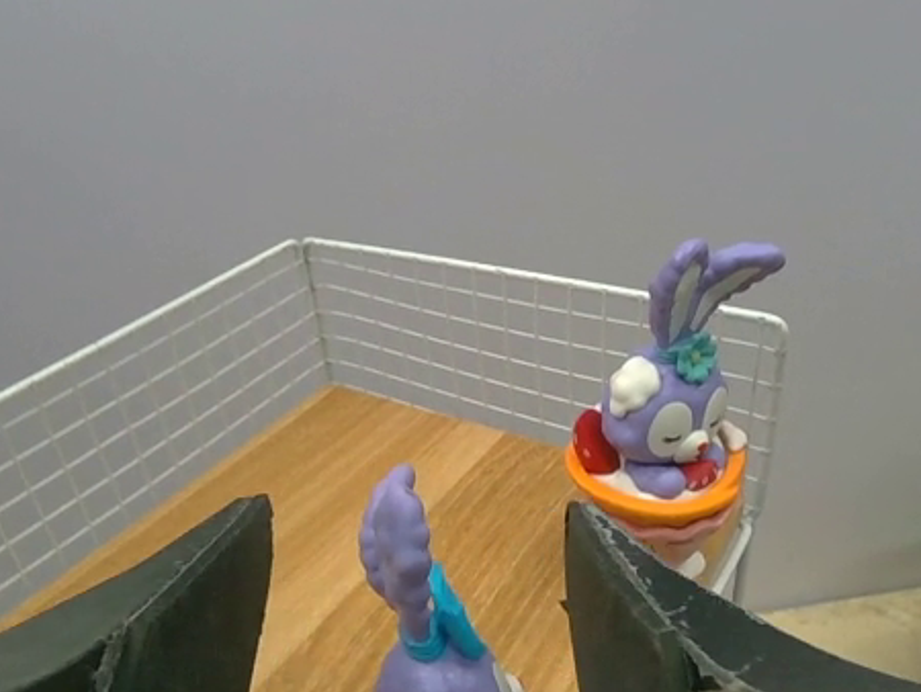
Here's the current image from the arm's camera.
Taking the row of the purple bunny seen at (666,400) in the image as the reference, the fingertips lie below it.
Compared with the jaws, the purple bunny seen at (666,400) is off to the right.
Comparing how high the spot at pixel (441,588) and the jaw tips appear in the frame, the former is lower.
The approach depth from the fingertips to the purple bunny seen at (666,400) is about 2 inches.
